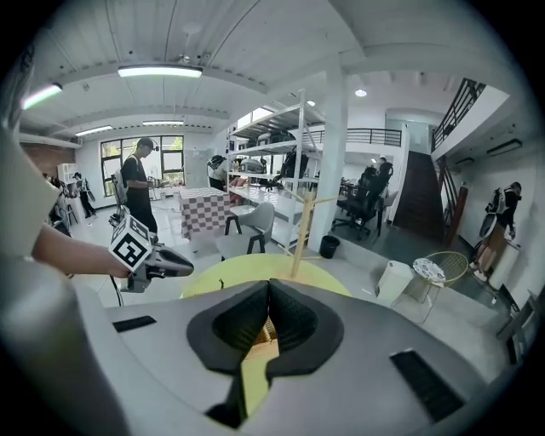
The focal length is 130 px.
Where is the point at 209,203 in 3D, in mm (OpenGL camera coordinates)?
(-794, 148, -1574)

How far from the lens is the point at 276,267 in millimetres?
535

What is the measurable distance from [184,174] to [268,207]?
16.722ft

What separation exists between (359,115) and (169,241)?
8777 millimetres

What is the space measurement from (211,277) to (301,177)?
1378mm

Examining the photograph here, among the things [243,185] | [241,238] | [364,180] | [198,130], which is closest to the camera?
[241,238]

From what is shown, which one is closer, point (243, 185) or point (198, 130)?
point (243, 185)

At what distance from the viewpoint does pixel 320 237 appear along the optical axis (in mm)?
1759

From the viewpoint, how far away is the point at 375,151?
477.5 centimetres

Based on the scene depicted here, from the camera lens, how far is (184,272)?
0.877 feet

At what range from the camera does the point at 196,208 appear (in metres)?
1.48

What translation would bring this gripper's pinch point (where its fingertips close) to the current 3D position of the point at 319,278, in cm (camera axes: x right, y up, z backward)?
(21.3, -21.0, -38.3)

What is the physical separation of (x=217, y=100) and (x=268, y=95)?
1409 millimetres

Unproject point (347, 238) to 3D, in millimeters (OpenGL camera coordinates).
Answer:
(1126, -330, -1698)

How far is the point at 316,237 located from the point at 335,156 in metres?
1.13

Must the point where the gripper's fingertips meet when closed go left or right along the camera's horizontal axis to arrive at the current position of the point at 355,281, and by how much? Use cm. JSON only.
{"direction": "right", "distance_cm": 103.9}

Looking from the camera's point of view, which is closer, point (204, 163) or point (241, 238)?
point (241, 238)

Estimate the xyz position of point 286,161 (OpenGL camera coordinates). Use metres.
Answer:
(0.180, 0.604, -1.372)

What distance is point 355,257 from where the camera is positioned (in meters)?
1.54

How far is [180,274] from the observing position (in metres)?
0.26

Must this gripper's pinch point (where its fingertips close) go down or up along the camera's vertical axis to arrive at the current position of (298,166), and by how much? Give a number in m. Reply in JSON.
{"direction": "up", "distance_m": 0.588}

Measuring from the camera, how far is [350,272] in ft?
4.76

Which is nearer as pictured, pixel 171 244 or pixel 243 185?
pixel 171 244

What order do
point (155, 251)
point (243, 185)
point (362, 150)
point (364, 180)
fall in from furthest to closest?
point (362, 150), point (243, 185), point (364, 180), point (155, 251)

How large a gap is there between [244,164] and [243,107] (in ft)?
6.63

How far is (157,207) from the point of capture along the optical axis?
10.875 feet

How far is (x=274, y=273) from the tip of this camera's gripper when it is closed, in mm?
437
